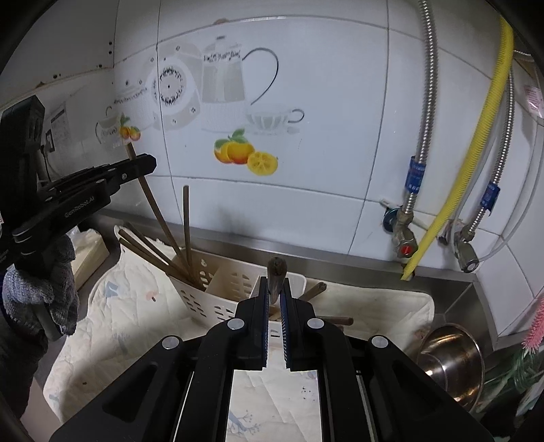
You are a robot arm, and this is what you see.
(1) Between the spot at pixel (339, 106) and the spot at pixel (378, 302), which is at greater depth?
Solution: The spot at pixel (378, 302) is more distant.
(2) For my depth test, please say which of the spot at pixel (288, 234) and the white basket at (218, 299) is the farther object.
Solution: It would be the spot at pixel (288, 234).
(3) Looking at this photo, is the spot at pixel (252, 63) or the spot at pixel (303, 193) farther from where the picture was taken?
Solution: My answer is the spot at pixel (303, 193).
